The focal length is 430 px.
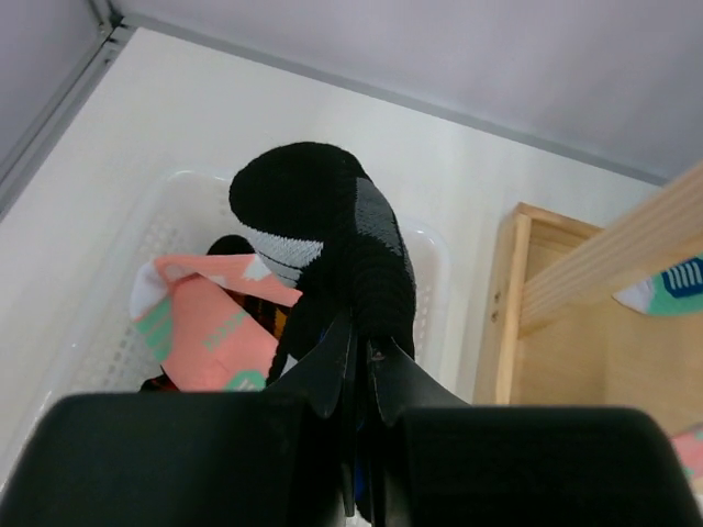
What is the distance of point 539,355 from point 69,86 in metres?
0.646

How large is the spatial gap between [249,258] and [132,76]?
1.110ft

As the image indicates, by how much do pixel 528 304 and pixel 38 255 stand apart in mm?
480

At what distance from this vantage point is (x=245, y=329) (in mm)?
378

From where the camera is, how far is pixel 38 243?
1.397ft

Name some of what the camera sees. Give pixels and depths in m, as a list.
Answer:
- pink sock (210, 331): 0.372 m
- black sock (331, 235): 0.144 m

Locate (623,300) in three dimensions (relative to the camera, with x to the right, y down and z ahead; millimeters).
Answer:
(304, 41, 486)

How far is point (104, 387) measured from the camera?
0.329 m

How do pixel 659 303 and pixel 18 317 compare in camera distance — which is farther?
pixel 659 303

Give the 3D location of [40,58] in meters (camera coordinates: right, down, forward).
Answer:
(-0.378, -0.245, 0.506)

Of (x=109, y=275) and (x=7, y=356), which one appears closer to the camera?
(x=109, y=275)

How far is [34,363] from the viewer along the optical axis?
1.253 ft

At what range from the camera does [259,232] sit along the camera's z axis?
163 mm

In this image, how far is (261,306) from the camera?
0.419 metres

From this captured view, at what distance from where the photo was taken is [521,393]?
0.431m

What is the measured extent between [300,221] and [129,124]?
1.469 ft

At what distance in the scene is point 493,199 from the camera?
528 mm
